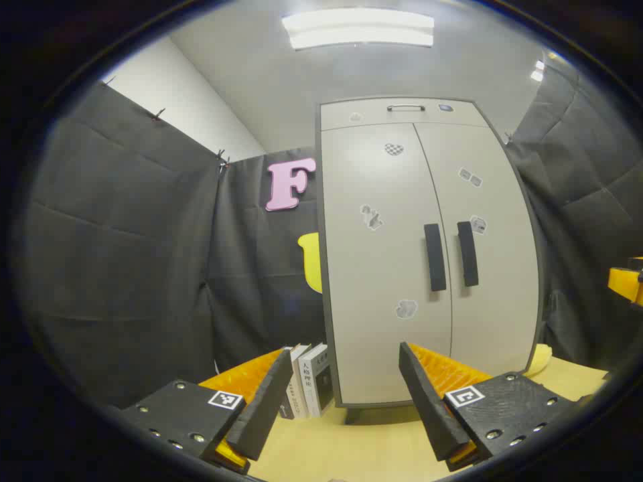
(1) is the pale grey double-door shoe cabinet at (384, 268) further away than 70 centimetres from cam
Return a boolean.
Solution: false
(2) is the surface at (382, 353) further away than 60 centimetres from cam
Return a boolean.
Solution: false
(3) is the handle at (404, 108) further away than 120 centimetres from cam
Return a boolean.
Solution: false
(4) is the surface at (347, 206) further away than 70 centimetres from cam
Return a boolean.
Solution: false
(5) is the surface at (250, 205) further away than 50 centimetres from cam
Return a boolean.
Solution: true
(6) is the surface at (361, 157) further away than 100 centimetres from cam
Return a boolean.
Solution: false
